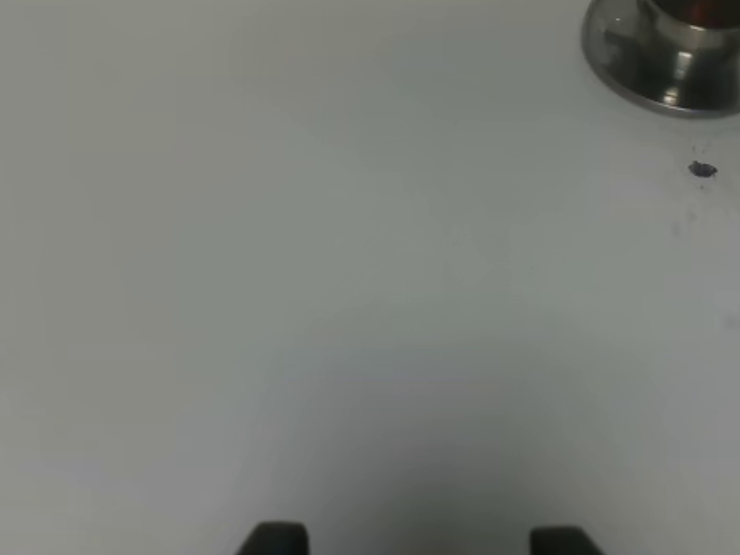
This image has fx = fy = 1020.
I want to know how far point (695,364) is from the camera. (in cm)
~41 cm

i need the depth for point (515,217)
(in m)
~0.45 m

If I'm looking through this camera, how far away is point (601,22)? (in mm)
~500 mm

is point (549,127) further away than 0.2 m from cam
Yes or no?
yes

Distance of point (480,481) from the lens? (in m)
~0.38 m

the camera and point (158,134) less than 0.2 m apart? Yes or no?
no

